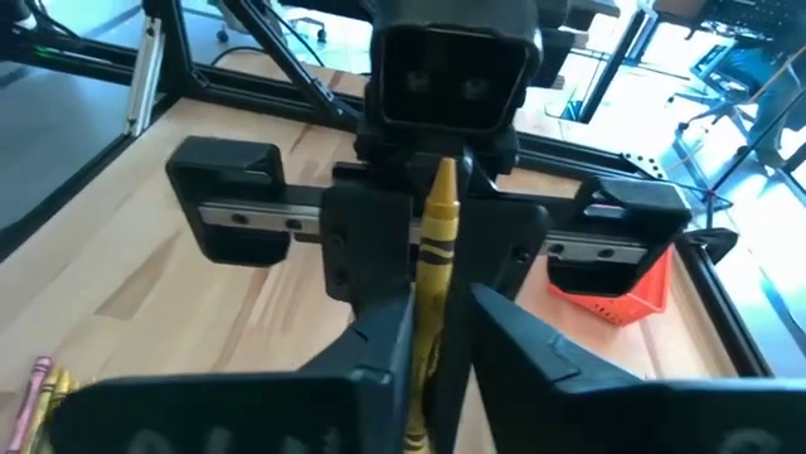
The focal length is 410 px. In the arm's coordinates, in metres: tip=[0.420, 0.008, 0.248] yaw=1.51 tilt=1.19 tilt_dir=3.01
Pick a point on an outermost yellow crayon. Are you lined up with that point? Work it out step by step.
Outermost yellow crayon: at (441, 213)
Going straight down, the gripper lands at: (451, 296)
Error right in the picture ≈ -0.007 m
Error up in the picture ≈ 0.008 m
Picture right, in the arm's axes = (cos(yaw), sin(yaw)) = (cos(1.51), sin(1.51)) = (0.061, 0.998)
Picture up, in the arm's axes = (-sin(yaw), cos(yaw)) = (-0.998, 0.061)
Move = error right · picture right + error up · picture up = -0.007 · (0.061, 0.998) + 0.008 · (-0.998, 0.061) = (-0.008, -0.006) m
Target = tip + move = (0.420, 0.008) + (-0.008, -0.006) = (0.412, 0.002) m
Distance to move = √((-0.008)² + (-0.006)²) = 0.010 m
Lined up (within 0.02 m)? 0.010 < 0.02, so yes
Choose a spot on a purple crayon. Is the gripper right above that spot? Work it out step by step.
Purple crayon: at (43, 365)
Going straight down, the gripper lands at: (451, 296)
Error right in the picture ≈ -0.251 m
Error up in the picture ≈ 0.086 m, after correcting for the viewing angle (in raw pixels, the point is below the landing spot)
Picture right, in the arm's axes = (cos(yaw), sin(yaw)) = (cos(1.51), sin(1.51)) = (0.061, 0.998)
Picture up, in the arm's axes = (-sin(yaw), cos(yaw)) = (-0.998, 0.061)
Move = error right · picture right + error up · picture up = -0.251 · (0.061, 0.998) + 0.086 · (-0.998, 0.061) = (-0.101, -0.245) m
Target = tip + move = (0.420, 0.008) + (-0.101, -0.245) = (0.319, -0.237) m
Distance to move = √((-0.101)² + (-0.245)²) = 0.265 m
Lined up (within 0.02 m)? 0.265 ≥ 0.02, so no
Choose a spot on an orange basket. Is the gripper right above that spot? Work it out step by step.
Orange basket: at (622, 309)
Going straight down, the gripper lands at: (451, 296)
Error right in the picture ≈ 0.244 m
Error up in the picture ≈ 0.182 m, after correcting for the viewing angle (in raw pixels, the point is below the landing spot)
Picture right, in the arm's axes = (cos(yaw), sin(yaw)) = (cos(1.51), sin(1.51)) = (0.061, 0.998)
Picture up, in the arm's axes = (-sin(yaw), cos(yaw)) = (-0.998, 0.061)
Move = error right · picture right + error up · picture up = 0.244 · (0.061, 0.998) + 0.182 · (-0.998, 0.061) = (-0.167, 0.255) m
Target = tip + move = (0.420, 0.008) + (-0.167, 0.255) = (0.253, 0.263) m
Distance to move = √((-0.167)² + 0.255²) = 0.305 m
Lined up (within 0.02 m)? 0.305 ≥ 0.02, so no
